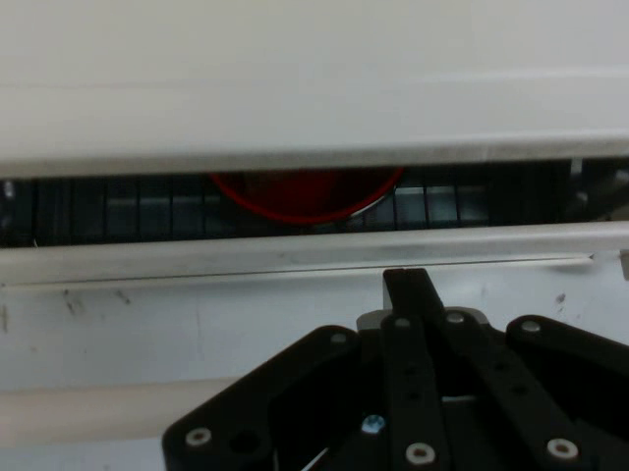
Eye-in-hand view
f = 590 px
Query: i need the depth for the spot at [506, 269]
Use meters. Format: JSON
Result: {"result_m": 0.485}
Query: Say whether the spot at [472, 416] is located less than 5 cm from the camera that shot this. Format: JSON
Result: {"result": false}
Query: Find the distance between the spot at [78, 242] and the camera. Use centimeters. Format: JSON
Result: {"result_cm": 46.6}
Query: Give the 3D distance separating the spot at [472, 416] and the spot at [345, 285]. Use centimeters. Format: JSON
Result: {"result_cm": 36.7}
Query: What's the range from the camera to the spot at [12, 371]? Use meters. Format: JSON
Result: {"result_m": 0.463}
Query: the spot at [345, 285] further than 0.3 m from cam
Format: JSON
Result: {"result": true}
